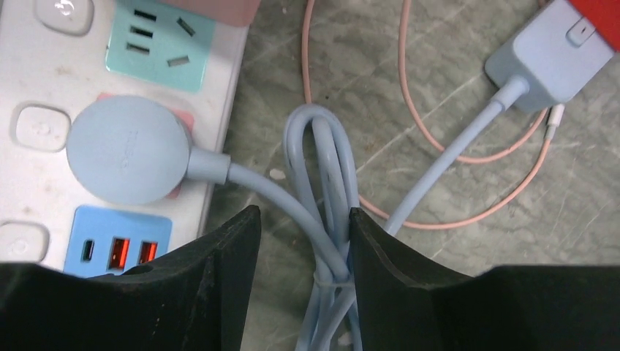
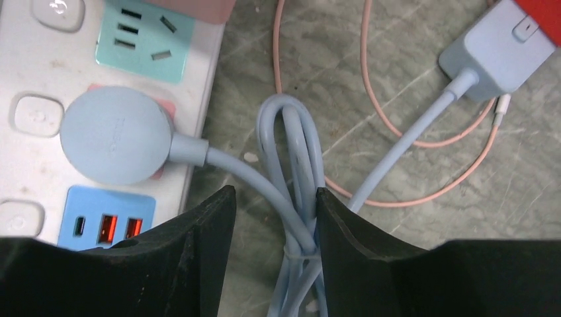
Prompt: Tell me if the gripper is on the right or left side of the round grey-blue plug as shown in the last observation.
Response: right

